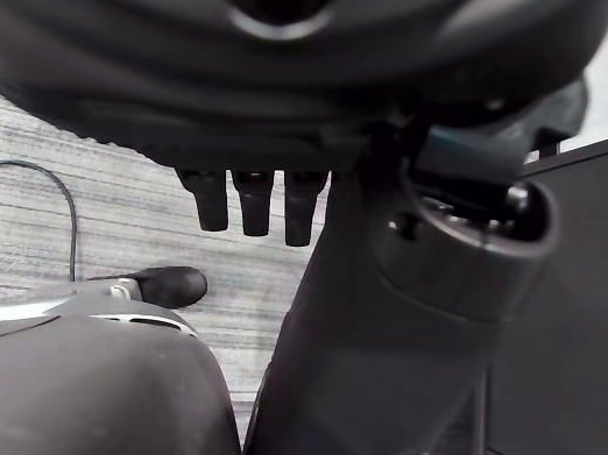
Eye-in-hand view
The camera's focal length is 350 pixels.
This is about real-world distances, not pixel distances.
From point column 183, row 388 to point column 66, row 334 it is 40 mm.
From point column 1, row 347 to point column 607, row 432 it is 517 mm.
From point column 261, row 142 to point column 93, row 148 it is 666 mm.
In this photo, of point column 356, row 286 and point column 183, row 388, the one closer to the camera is point column 356, row 286.
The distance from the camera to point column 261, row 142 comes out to 64 mm.
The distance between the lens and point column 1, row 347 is 95 mm.
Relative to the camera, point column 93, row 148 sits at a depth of 608 mm.
